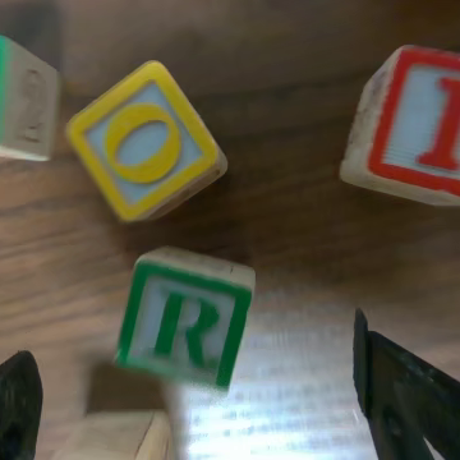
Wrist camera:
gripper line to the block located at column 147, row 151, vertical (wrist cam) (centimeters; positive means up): +4.5
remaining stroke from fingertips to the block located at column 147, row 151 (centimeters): 3.1
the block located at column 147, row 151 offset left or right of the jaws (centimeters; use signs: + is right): -1.0
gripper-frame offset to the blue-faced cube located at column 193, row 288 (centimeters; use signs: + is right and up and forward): +0.2, +1.5, +1.6
